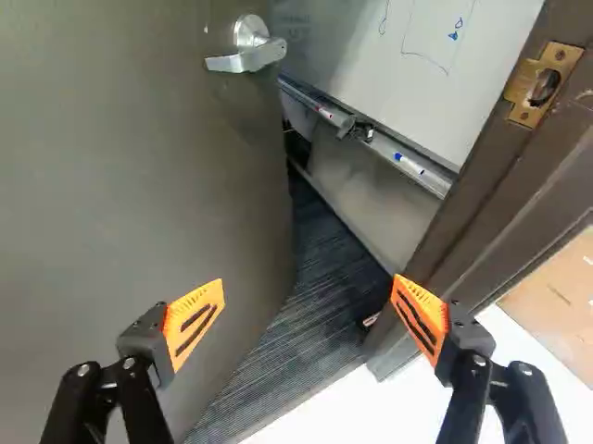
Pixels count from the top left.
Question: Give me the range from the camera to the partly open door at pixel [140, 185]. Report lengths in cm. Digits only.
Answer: 31.2

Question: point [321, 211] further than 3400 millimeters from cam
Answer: No

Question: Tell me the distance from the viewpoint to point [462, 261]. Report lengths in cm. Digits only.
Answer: 32.8

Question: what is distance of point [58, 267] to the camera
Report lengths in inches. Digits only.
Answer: 10.2

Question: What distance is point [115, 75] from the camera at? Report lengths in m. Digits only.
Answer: 0.241

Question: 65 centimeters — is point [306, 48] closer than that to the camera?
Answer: No

